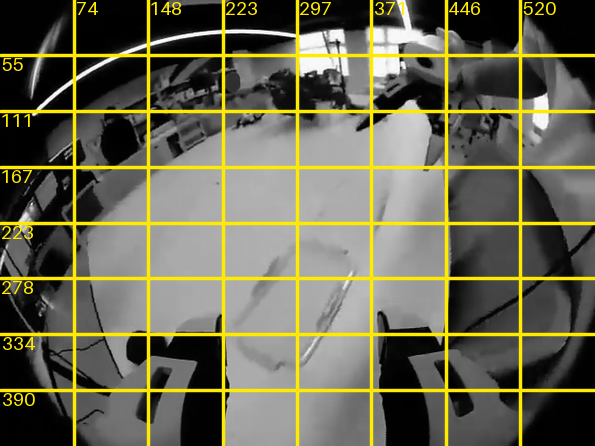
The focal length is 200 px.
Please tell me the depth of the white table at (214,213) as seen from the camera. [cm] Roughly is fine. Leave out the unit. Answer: 43
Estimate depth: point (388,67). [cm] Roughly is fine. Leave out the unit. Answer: 329
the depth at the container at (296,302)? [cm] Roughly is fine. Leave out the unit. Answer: 25
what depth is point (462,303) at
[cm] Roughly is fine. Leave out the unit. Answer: 20
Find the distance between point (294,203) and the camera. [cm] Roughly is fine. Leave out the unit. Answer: 41
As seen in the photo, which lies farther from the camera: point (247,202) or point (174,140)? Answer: point (174,140)
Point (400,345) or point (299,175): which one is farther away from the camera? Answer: point (299,175)
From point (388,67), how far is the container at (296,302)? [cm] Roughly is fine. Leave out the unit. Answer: 533
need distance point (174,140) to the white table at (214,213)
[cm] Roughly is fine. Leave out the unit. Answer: 253
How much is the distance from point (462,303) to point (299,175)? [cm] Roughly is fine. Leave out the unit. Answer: 45
